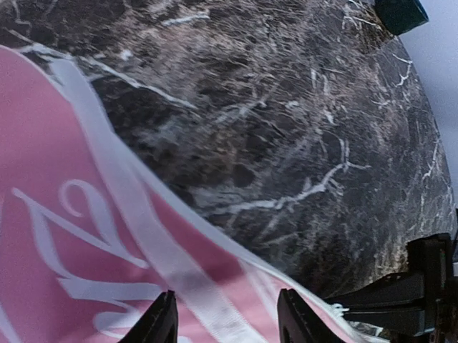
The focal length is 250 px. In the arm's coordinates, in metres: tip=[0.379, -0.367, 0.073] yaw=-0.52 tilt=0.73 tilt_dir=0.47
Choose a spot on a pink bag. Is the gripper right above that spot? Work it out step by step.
Pink bag: pixel (97, 239)
Where the gripper would land: (195, 279)
Gap right in the picture ≈ -0.055 m
Gap up in the picture ≈ 0.023 m
Picture right, in the arm's axes = (cos(yaw), sin(yaw)) = (cos(-0.52), sin(-0.52)) = (0.868, -0.497)
Picture up, in the arm's axes = (-sin(yaw), cos(yaw)) = (0.497, 0.868)
Move = gap right * picture right + gap up * picture up = -0.055 * (0.868, -0.497) + 0.023 * (0.497, 0.868) = (-0.036, 0.047) m
New position = tip + move = (0.379, -0.367) + (-0.036, 0.047) = (0.343, -0.320) m
Distance to move = sqrt((-0.036)^2 + 0.047^2) = 0.059 m
Lined up (within 0.02 m)? 0.059 >= 0.02, so no
